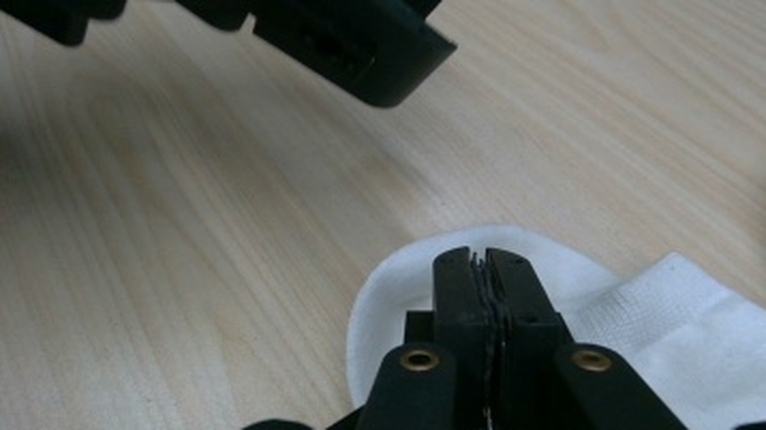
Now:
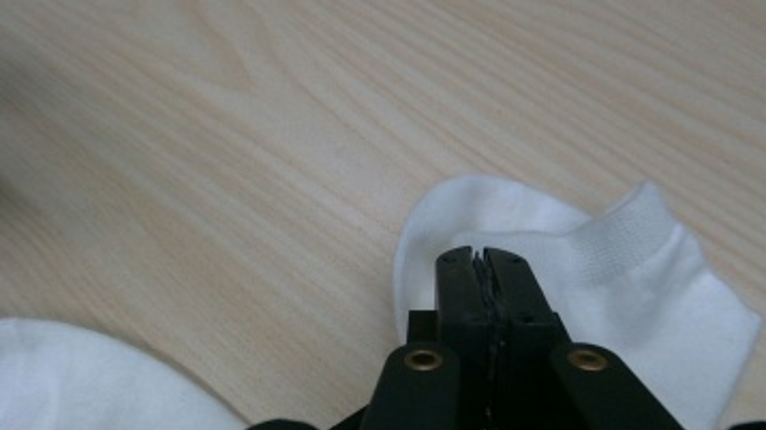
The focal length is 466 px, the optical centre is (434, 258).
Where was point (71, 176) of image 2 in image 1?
[472, 99]
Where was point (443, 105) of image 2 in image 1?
out of view
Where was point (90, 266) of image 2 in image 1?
[497, 169]
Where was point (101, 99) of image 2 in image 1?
[486, 45]
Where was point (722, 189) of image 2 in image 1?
out of view
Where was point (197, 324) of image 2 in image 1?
[594, 231]
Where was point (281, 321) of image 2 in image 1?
[668, 242]
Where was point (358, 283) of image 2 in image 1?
[734, 223]
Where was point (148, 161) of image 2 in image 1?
[532, 96]
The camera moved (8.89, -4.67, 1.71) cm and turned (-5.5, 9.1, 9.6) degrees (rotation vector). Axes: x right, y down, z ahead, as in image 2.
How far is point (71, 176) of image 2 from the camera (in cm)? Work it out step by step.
Same point in image 1: (472, 99)
Lens distortion: small
Corrected for the turn = (472, 99) rotated by (5.5, -9.1, -9.6) degrees = (366, 48)
Parallax in x = 366 - 71 = 295 px
Pixels from centre = 366 - 434 = -68 px
Depth = (focal length × move right - pixels from centre × move ahead) / parallax = (466 × 8.89 - (-68) × 1.71) / 295 = (4142.74 - (-116.28)) / 295 = 4259.02 / 295 = 14.4 cm
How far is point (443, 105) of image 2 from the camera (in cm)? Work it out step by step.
Same point in image 1: out of view, so can't triangulate
Depth by eye ≈ 16.9 cm
